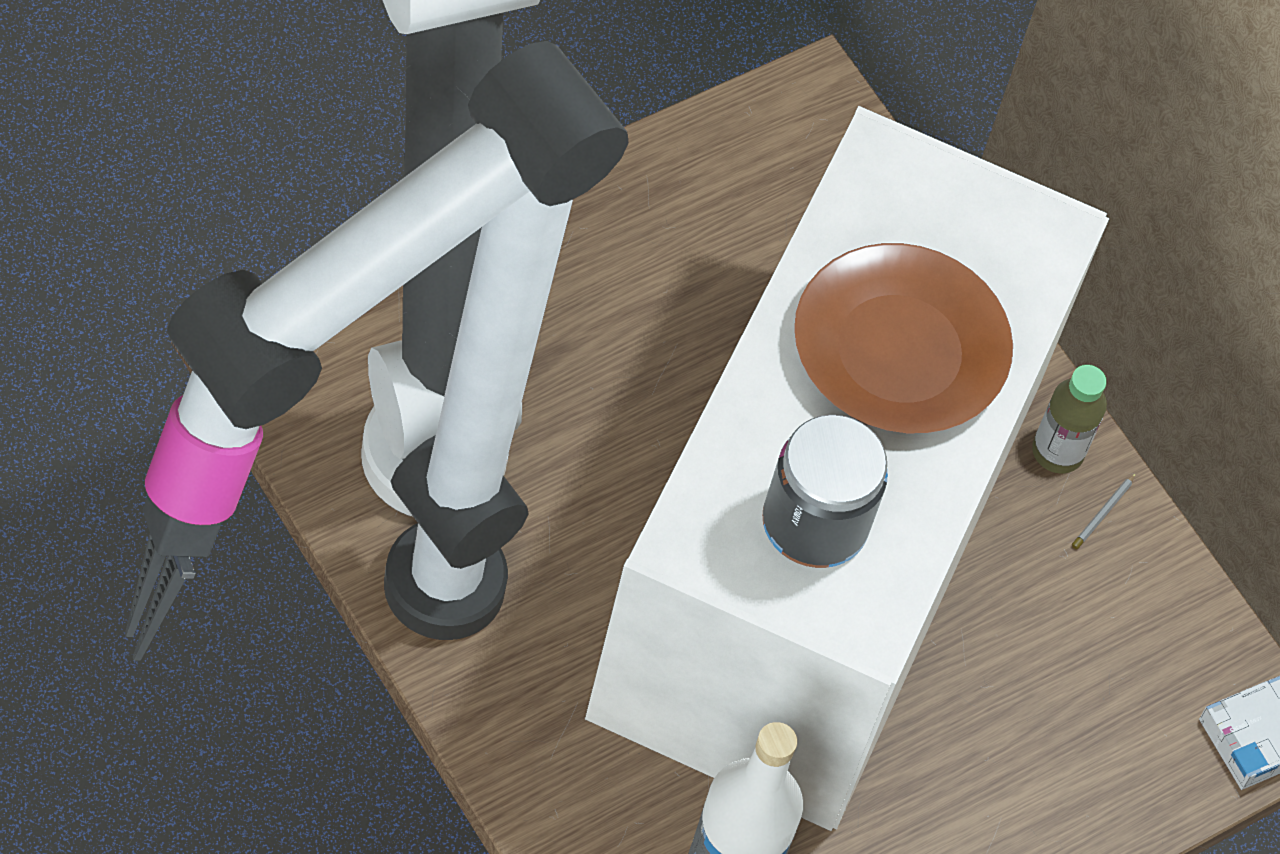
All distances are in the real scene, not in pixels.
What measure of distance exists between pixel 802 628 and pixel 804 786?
0.756 feet

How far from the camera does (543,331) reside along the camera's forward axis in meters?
3.546

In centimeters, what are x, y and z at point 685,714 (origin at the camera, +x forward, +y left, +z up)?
(327.7, -3.8, -23.9)

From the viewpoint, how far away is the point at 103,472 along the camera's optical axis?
163.53 inches

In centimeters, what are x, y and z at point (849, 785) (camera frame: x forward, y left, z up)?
(325.6, -17.3, -29.6)

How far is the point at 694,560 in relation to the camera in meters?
3.128

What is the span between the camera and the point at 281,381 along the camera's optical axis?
2.887m

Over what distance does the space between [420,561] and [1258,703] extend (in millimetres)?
737

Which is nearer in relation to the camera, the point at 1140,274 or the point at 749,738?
the point at 749,738

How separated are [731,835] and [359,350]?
25.31 inches

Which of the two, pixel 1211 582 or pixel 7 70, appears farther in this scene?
pixel 7 70

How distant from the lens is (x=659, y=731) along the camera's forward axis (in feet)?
10.896

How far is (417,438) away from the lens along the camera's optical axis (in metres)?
3.321

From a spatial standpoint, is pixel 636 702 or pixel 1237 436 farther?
pixel 1237 436

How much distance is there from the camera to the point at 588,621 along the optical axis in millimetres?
3407

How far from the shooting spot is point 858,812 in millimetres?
3348

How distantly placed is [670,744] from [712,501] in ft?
0.901

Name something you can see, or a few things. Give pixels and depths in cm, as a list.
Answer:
- jar (825, 491): 305.0 cm
